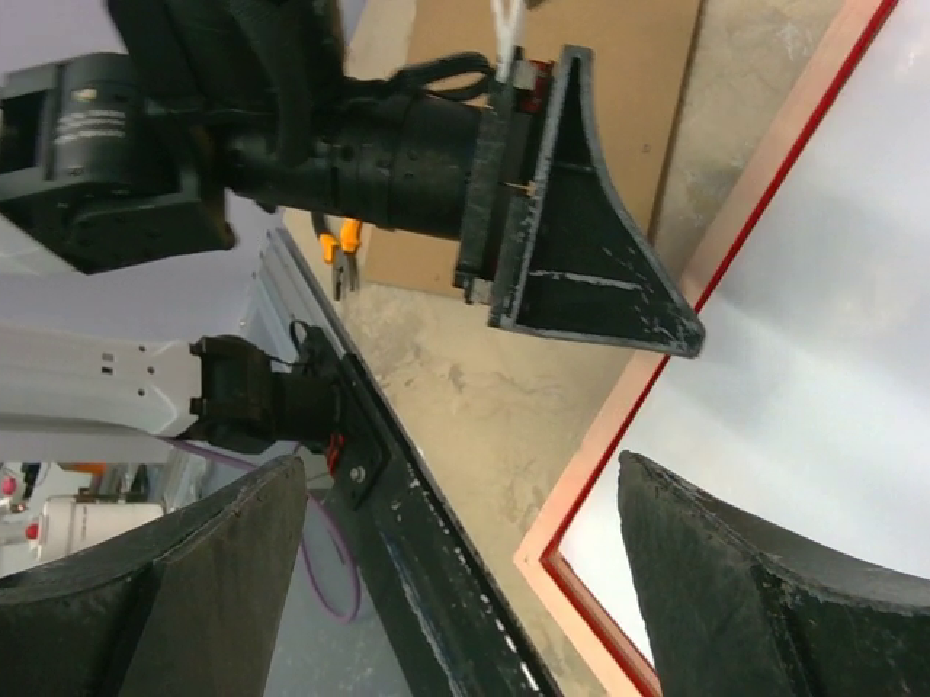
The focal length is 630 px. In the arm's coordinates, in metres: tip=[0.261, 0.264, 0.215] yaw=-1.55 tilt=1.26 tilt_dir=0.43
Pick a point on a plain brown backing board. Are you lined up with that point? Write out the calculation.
Plain brown backing board: at (637, 32)
Where the gripper would land if lowered straight down: (813, 488)
Gap right in the picture ≈ -0.059 m
Gap up in the picture ≈ 0.266 m
Picture right, in the arm's axes = (cos(yaw), sin(yaw)) = (cos(-1.55), sin(-1.55)) = (0.021, -1.000)
Picture up, in the arm's axes = (-sin(yaw), cos(yaw)) = (1.000, 0.021)
Move = gap right · picture right + gap up · picture up = -0.059 · (0.021, -1.000) + 0.266 · (1.000, 0.021) = (0.265, 0.065) m
New position = tip + move = (0.261, 0.264) + (0.265, 0.065) = (0.526, 0.329) m
Distance to move = √(0.265² + 0.065²) = 0.273 m
Lined up (within 0.02 m)? 0.273 ≥ 0.02, so no
